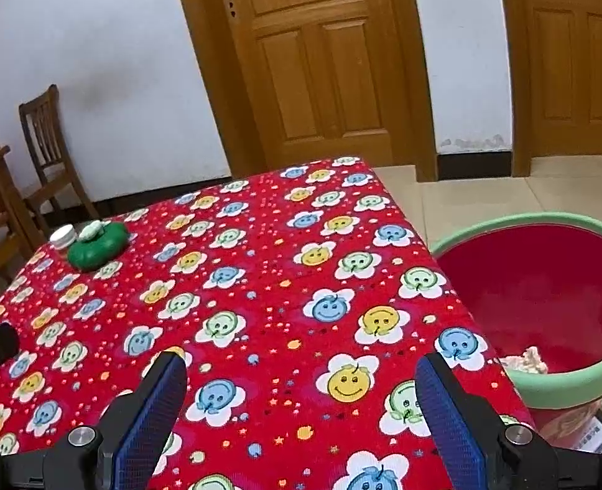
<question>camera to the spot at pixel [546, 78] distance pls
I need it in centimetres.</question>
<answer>143.8cm</answer>
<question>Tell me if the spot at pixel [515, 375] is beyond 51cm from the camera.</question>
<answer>No</answer>
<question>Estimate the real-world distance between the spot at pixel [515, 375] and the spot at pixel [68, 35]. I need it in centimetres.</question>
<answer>229.1cm</answer>
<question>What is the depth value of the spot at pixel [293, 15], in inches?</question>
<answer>61.4in</answer>
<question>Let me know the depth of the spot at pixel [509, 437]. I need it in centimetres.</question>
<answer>6.8cm</answer>
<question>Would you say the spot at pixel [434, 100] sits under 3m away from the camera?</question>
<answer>Yes</answer>
